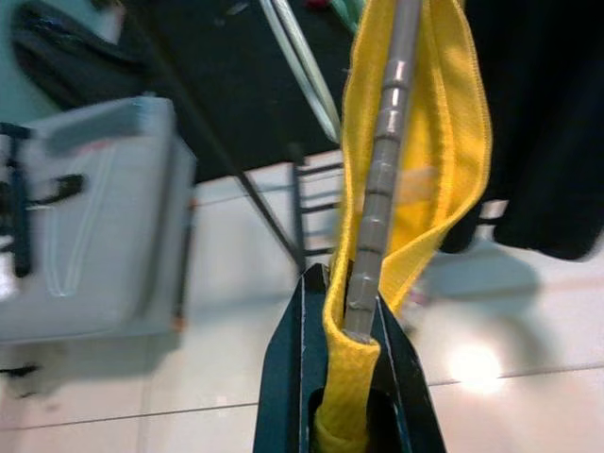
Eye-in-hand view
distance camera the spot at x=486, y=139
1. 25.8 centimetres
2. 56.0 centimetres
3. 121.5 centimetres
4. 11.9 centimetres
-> 4. 11.9 centimetres
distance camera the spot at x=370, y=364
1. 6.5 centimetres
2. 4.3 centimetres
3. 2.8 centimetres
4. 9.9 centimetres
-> 1. 6.5 centimetres
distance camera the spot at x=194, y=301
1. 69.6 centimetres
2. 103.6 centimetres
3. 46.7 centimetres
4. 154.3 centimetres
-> 2. 103.6 centimetres
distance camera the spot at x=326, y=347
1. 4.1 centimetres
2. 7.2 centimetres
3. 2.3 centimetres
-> 2. 7.2 centimetres
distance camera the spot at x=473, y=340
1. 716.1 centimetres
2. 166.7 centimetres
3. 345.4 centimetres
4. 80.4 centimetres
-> 4. 80.4 centimetres
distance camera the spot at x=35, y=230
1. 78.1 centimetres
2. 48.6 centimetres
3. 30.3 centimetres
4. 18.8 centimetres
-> 1. 78.1 centimetres
